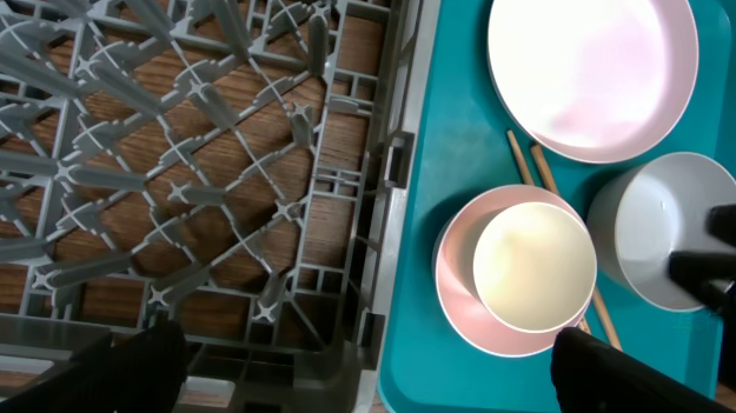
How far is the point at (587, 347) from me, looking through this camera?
8.1cm

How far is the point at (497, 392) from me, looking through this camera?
30.9cm

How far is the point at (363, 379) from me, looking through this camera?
19.4cm

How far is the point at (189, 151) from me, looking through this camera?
26.8cm

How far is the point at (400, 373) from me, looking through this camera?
29.7cm

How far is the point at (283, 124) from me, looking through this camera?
28.4cm

